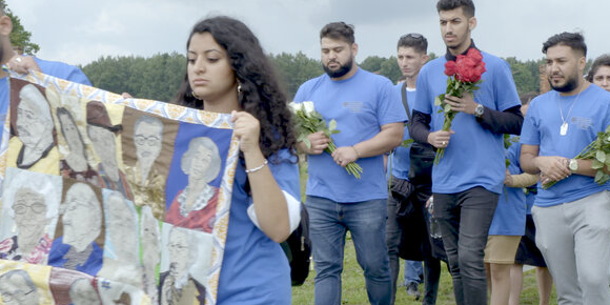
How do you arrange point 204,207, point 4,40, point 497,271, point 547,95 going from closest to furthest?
point 204,207
point 4,40
point 547,95
point 497,271

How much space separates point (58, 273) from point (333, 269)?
385cm

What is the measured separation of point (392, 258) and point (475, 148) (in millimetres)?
2231

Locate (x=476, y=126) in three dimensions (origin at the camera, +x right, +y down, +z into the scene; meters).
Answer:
(1.37, -0.21, 6.26)

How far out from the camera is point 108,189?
10.7 ft

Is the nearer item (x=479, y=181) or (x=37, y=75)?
(x=37, y=75)

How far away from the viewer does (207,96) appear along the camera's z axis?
10.9 feet

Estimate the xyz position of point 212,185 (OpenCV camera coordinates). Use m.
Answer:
(-0.36, 0.13, 3.13)

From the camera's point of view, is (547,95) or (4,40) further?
(547,95)

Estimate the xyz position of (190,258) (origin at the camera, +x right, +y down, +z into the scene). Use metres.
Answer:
(-0.44, 0.41, 3.09)

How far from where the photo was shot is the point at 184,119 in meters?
3.18

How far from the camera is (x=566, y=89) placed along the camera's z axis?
5.89 metres

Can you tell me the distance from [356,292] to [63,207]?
7155mm

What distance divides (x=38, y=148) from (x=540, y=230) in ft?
12.5

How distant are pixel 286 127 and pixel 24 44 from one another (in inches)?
2125

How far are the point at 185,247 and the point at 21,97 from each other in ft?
3.61

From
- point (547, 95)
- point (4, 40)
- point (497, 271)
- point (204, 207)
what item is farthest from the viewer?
point (497, 271)

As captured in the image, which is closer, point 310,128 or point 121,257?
point 121,257

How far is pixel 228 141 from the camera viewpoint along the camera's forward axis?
10.3ft

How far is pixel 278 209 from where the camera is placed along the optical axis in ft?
10.2

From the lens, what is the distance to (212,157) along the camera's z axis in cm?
314

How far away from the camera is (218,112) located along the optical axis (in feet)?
11.0

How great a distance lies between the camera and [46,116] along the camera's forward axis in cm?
350
